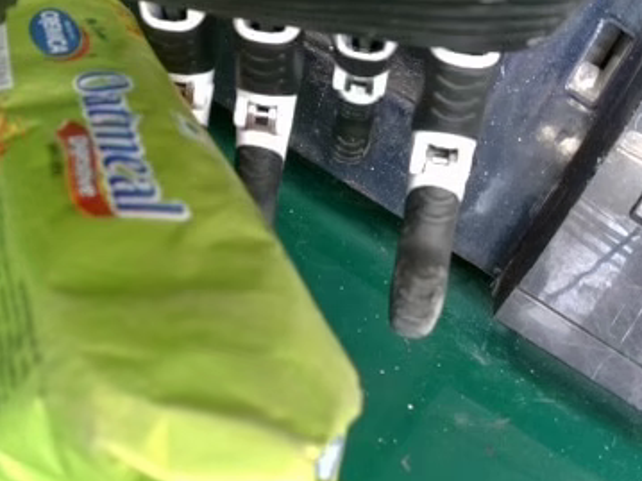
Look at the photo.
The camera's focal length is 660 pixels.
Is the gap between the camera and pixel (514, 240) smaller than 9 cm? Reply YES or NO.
NO
